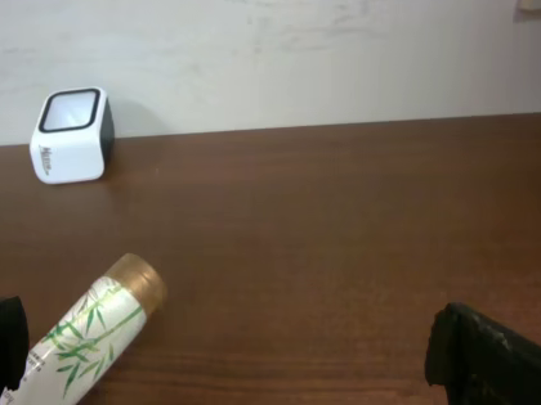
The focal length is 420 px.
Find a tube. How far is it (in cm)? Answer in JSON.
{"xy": [74, 355], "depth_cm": 26.0}
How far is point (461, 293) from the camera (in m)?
0.317
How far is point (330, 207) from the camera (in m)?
0.435
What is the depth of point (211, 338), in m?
0.305
